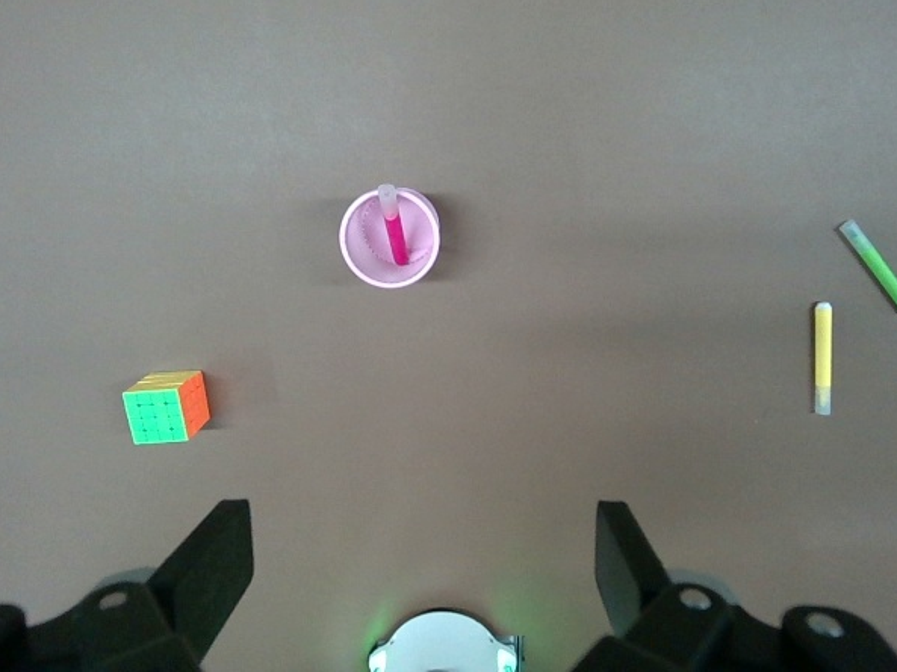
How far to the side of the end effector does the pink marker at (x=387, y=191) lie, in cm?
left: 5.5 cm
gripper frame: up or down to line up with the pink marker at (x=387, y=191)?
up
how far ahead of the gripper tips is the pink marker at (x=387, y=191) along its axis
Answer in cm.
about 36.4 cm
